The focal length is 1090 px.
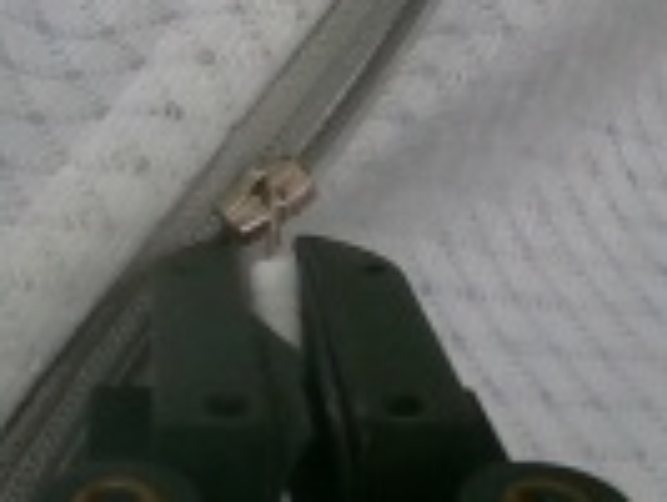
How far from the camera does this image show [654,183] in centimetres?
17.8

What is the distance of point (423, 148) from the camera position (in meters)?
0.16

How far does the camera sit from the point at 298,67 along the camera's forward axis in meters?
0.13

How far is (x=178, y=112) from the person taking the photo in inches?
4.43

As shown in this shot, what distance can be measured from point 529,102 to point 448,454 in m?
0.10

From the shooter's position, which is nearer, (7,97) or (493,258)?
(7,97)

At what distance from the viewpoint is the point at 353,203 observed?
151 mm

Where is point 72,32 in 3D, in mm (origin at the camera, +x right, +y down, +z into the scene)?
(-35, -29, 141)

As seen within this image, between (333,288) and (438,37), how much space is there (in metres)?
0.08

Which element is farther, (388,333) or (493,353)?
(493,353)

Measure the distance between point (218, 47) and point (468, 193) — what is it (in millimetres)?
58

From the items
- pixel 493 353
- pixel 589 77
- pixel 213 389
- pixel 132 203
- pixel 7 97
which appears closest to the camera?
pixel 213 389

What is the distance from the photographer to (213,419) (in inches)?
3.01

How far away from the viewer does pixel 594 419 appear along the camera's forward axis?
0.491ft

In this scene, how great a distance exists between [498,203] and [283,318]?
0.07 m

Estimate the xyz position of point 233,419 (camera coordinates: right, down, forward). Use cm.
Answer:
(-0.7, 1.2, 7.7)

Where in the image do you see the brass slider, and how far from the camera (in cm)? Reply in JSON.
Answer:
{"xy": [258, 193], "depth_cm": 12.3}

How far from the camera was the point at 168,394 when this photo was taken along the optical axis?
0.263ft
